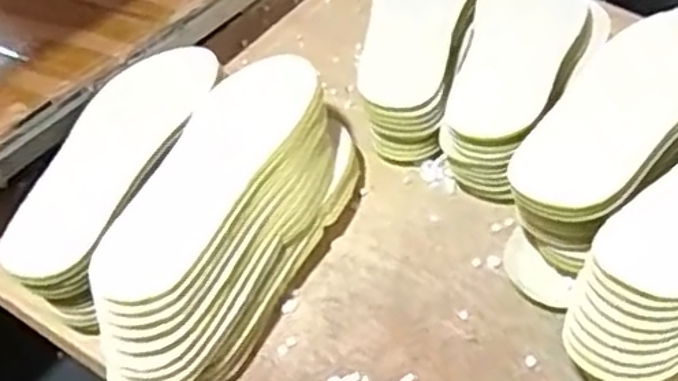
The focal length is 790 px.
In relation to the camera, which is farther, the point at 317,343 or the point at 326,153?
the point at 326,153

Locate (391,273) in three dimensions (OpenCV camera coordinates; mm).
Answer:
(36, 58, 550)

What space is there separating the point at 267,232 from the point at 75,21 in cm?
32.2

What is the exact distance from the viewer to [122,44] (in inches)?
25.92

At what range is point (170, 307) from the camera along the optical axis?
455 millimetres

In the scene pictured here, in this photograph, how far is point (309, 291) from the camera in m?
0.55

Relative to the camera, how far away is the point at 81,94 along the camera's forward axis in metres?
0.61

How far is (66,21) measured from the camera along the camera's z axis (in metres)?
0.70

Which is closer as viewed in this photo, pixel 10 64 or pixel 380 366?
pixel 380 366

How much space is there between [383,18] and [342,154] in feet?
0.49

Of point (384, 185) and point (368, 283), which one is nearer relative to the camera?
point (368, 283)

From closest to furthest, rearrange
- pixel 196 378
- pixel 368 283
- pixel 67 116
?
pixel 196 378 → pixel 368 283 → pixel 67 116

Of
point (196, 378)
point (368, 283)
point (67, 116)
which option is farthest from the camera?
point (67, 116)

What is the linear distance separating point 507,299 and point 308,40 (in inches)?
14.59

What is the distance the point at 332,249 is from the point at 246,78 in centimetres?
14.7

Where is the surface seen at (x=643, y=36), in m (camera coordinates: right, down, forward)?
(0.209, -0.106, 0.550)

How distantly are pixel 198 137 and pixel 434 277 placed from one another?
194 mm

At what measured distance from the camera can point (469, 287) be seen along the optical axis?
1.758 ft

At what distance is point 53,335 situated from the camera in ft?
1.82

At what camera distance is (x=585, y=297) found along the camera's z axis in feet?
1.41

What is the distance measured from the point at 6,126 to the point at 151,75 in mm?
115

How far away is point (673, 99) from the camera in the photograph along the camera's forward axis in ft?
1.65

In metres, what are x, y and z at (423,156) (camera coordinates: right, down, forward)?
(0.065, -0.027, 0.619)
